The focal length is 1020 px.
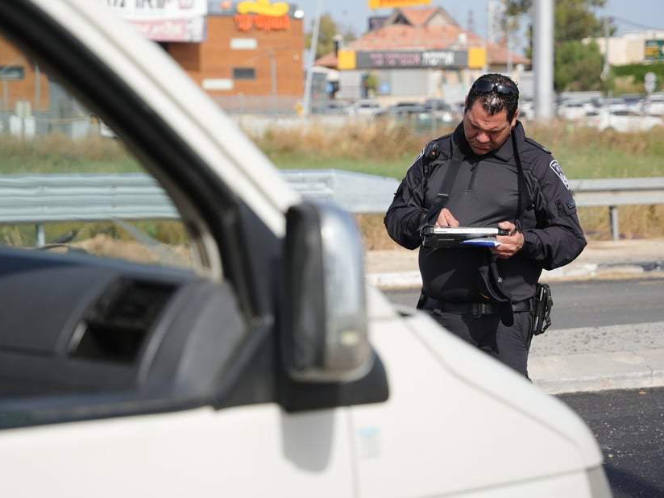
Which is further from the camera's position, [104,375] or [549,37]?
[549,37]

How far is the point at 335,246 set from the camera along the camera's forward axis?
155 cm

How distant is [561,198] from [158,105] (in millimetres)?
2845

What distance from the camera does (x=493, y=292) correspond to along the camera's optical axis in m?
4.15

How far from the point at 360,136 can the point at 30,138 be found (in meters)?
23.4

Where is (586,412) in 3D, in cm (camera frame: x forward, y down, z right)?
(632, 99, 155)

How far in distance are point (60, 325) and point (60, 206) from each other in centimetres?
54

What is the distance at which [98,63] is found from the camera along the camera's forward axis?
1596 mm

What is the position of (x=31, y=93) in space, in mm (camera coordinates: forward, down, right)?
(1785, -275, -531)

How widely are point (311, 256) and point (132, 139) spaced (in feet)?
1.28

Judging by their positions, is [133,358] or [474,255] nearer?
[133,358]

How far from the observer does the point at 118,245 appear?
2078mm

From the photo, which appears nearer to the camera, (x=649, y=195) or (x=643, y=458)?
(x=643, y=458)

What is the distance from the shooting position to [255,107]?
47.4m

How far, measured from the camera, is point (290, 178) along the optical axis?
11791mm

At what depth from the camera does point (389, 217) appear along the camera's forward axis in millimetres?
4481

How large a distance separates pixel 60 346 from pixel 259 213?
405mm

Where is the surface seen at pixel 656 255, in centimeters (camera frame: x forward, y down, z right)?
(1299, 9, 404)

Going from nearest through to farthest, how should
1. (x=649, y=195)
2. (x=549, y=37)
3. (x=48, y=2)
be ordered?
1. (x=48, y=2)
2. (x=649, y=195)
3. (x=549, y=37)

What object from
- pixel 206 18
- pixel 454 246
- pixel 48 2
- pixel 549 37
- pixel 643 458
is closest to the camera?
pixel 48 2

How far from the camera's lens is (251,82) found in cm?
6429

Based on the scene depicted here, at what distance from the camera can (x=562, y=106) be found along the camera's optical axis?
67.2 m

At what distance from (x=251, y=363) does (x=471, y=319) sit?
2.67 m
